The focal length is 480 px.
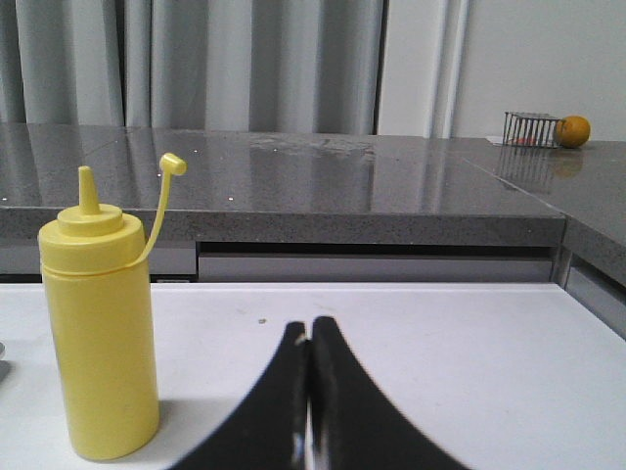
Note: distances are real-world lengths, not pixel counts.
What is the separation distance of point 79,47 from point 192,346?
2.841 ft

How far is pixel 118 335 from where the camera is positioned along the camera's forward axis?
307 millimetres

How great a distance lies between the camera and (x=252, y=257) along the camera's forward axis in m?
0.604

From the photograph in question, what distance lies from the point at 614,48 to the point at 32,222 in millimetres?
1260

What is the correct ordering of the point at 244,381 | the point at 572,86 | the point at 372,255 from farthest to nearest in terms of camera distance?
1. the point at 572,86
2. the point at 372,255
3. the point at 244,381

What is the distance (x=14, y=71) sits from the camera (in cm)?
106.9

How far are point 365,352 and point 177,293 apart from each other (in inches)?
9.43

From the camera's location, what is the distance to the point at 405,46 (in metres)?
1.114

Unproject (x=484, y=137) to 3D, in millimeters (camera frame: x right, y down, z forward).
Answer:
(424, -209, 1178)

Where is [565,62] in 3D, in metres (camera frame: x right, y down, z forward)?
(0.602, -0.380, 1.145)

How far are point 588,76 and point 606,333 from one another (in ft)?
2.842

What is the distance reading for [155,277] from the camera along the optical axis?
617mm

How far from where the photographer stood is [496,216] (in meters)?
0.593

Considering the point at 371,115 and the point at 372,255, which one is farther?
the point at 371,115

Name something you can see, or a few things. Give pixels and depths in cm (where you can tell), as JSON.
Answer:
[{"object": "bottle", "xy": [98, 333], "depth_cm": 30.0}, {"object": "small wire basket", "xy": [532, 128]}, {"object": "orange fruit", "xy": [573, 130], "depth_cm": 103.9}]

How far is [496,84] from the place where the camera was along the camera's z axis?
1.150 metres

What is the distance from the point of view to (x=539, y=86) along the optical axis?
3.806ft

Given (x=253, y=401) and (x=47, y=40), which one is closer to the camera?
(x=253, y=401)
